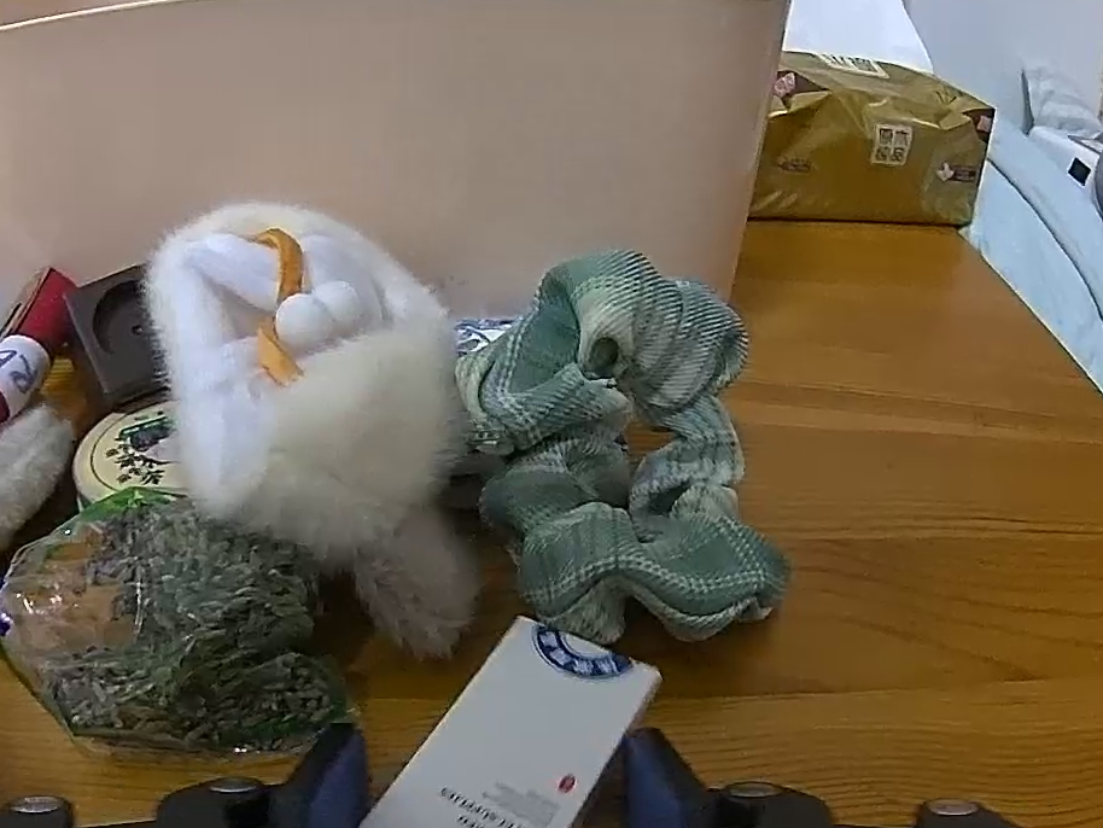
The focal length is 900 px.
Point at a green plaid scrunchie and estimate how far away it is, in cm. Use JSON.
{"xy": [614, 468], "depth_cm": 19.3}
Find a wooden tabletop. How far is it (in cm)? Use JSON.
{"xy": [988, 612], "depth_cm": 20.2}
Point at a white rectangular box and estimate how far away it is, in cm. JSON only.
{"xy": [506, 812], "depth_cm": 14.8}
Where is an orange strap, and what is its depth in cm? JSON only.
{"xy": [291, 267], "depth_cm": 18.8}
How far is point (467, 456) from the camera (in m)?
0.185
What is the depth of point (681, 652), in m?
0.192
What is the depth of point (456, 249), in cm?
24.0
